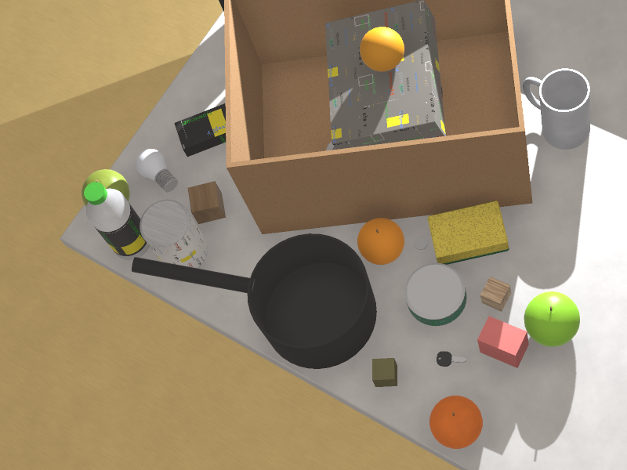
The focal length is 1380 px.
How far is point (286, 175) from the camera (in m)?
1.888
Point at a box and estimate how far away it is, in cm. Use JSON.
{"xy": [202, 130], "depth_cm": 211.7}
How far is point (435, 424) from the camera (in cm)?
183.0
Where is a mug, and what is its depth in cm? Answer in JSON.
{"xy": [563, 96], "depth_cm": 201.3}
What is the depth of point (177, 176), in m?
2.124
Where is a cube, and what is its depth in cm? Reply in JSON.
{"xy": [206, 202], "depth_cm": 204.7}
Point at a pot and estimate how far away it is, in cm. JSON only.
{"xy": [298, 298], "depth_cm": 199.8}
